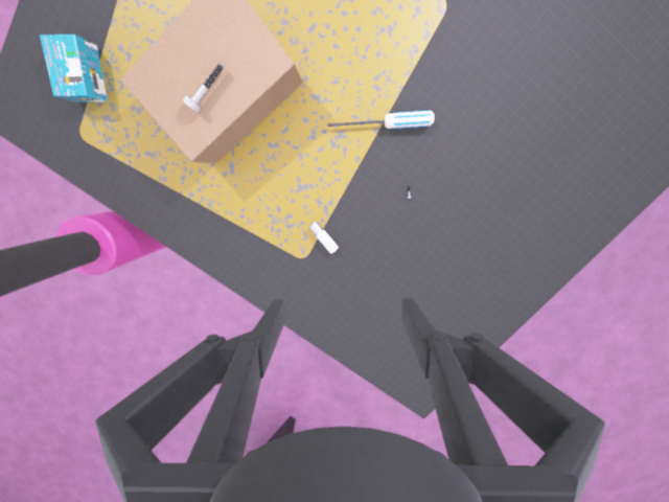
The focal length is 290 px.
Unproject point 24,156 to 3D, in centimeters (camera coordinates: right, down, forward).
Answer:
(-119.7, -36.5, 111.6)

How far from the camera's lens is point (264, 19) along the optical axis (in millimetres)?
359

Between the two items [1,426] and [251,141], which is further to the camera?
[1,426]

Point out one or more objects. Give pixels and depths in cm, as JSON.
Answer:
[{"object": "screwdriver", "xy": [398, 120], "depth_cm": 36.8}, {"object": "battery", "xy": [323, 236], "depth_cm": 41.4}, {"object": "bolt", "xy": [203, 89], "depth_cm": 31.0}, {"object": "box", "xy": [232, 91], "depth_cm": 32.1}]

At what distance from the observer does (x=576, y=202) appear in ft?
1.324

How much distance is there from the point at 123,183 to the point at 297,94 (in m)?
0.282

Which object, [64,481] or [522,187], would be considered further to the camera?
[64,481]

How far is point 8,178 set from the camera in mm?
1140

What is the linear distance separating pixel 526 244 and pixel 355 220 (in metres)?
0.251

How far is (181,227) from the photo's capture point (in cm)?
43.5

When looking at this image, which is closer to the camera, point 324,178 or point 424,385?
point 324,178

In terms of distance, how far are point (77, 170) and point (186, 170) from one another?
0.161 metres

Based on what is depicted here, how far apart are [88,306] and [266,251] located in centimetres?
131.5

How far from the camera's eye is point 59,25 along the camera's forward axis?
371 mm

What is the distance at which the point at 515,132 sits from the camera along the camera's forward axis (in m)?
0.383

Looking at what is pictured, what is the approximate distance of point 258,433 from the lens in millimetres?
1425

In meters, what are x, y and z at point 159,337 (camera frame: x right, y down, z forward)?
(-0.790, 0.389, 1.303)

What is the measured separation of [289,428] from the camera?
132.2 cm
